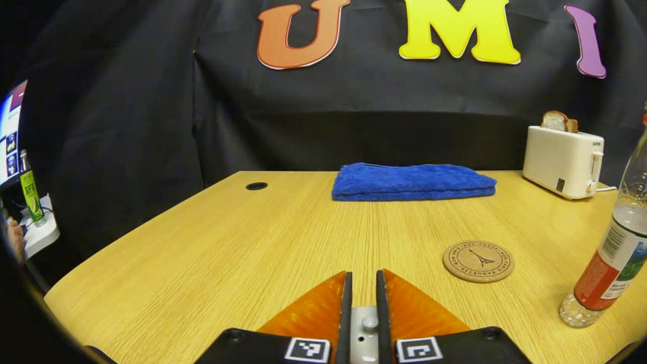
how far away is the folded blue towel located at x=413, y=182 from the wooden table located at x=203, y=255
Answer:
Roughly 39.4cm
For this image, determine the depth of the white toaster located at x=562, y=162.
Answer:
Roughly 31.1cm
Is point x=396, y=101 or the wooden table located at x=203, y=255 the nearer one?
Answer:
The wooden table located at x=203, y=255
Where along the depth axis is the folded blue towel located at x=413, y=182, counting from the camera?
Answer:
Roughly 45.2cm
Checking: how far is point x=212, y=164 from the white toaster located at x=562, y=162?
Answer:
Roughly 98.5cm
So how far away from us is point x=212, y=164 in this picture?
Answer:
Roughly 78.6cm
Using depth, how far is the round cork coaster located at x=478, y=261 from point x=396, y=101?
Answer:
Roughly 47.8cm
